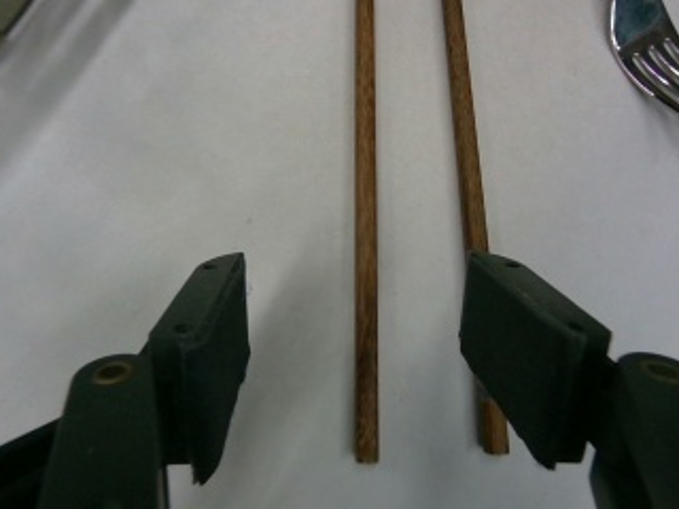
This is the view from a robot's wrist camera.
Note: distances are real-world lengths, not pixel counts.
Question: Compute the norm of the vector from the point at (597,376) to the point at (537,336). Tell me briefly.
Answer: About 1.0 cm apart.

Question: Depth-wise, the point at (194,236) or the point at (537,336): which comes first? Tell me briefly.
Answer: The closer one is the point at (537,336).

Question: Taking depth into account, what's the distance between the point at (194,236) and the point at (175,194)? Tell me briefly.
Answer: Best guess: 1.4 cm.

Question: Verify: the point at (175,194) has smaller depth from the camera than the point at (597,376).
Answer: No

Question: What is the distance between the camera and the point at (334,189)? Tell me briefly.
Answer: Estimated at 14.2 cm.

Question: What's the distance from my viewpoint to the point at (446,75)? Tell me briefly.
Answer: It's about 15.0 cm away.

